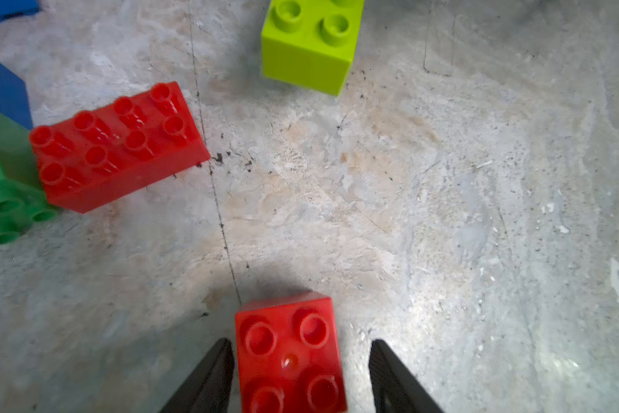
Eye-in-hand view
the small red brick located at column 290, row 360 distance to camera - 3.1 in
